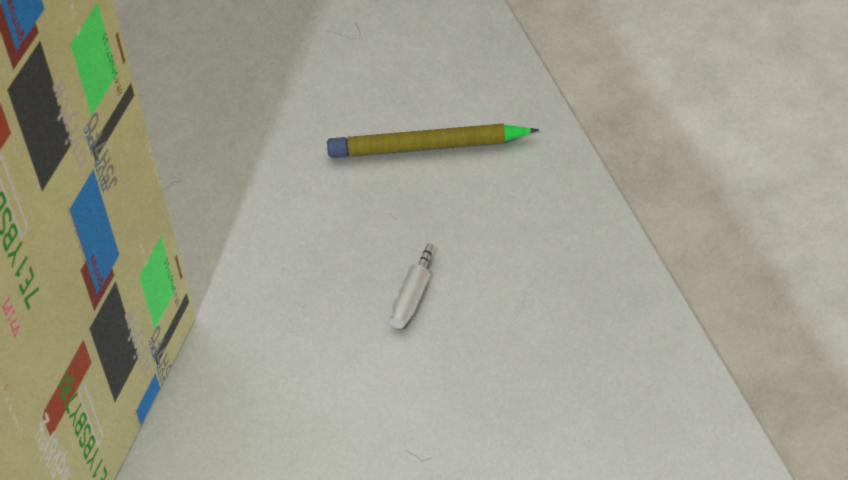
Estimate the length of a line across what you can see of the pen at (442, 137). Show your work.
Actual size ≈ 8.6 cm
Edges: (327, 148), (538, 129)
Size in pixels = sqrt((538 - 327)^2 + (148 - 129)^2) = 212 px
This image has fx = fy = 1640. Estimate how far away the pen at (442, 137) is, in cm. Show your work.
Depth = focal length * actual size / size in pixels = 1640 * 8.6 / 212 = 66.5 cm
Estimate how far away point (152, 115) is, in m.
0.69
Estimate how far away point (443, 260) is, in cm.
63.3
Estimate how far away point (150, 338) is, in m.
0.58
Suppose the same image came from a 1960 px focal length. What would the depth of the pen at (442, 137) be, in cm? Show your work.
Depth = focal length * actual size / size in pixels = 1960 * 8.6 / 212 = 79.5 cm
